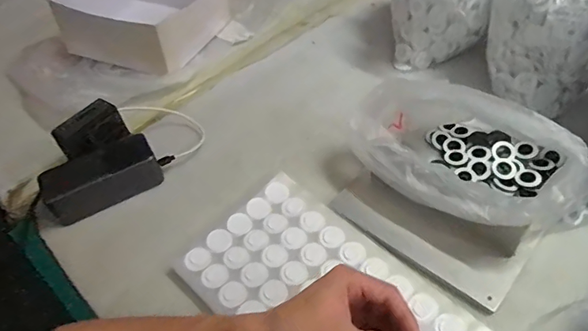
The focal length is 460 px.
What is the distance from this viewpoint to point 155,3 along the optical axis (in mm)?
791

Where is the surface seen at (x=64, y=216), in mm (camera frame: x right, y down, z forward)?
(-263, 59, 524)

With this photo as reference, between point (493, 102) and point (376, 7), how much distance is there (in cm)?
42.9

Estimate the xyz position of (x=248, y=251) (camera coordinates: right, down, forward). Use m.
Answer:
(-0.047, 0.089, 0.478)

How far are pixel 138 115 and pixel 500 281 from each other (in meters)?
0.490

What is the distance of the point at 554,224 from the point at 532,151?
0.349 ft

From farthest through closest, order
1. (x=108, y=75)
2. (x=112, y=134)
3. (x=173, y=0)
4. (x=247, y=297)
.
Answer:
(x=173, y=0)
(x=108, y=75)
(x=112, y=134)
(x=247, y=297)

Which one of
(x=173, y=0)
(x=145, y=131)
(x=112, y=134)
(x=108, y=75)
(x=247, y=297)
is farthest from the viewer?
(x=173, y=0)

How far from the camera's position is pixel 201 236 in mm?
509

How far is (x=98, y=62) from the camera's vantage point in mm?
697

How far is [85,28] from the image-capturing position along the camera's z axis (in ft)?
2.166

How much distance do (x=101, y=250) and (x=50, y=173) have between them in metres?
0.113

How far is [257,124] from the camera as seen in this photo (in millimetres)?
629

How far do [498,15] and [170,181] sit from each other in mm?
465

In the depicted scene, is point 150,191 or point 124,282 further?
point 150,191

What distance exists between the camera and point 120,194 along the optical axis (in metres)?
0.543

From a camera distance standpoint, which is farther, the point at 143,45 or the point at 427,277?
the point at 143,45

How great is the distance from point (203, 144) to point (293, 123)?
0.126m

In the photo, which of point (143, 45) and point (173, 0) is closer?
point (143, 45)

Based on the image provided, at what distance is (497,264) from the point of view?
458mm

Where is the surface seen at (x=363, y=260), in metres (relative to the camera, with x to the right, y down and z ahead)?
(0.071, 0.097, 0.465)

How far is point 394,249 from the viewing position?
48.4cm

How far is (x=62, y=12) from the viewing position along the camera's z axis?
65.2cm
